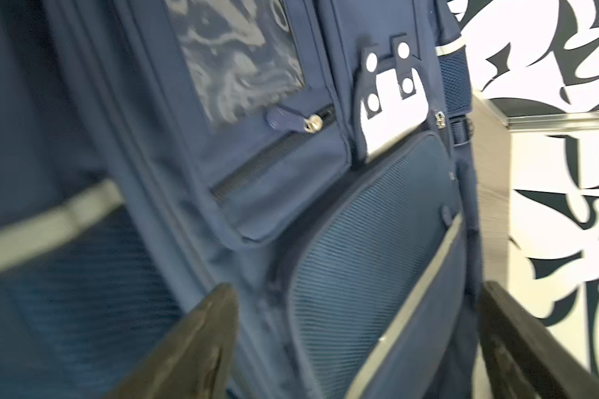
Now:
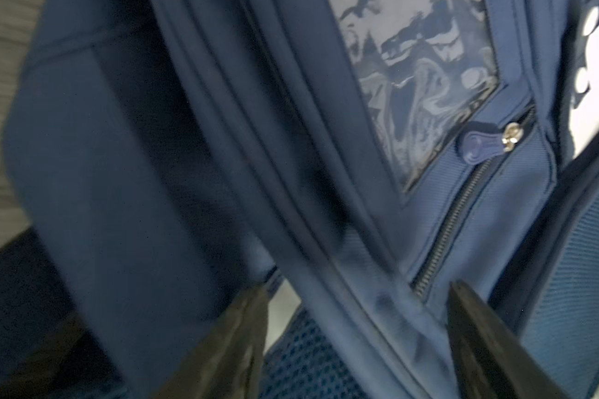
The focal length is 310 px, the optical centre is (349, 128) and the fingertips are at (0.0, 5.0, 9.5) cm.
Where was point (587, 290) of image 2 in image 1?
[375, 245]
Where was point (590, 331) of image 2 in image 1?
[379, 278]
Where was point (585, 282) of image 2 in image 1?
[373, 238]
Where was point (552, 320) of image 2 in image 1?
[340, 258]
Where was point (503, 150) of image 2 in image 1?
[304, 129]
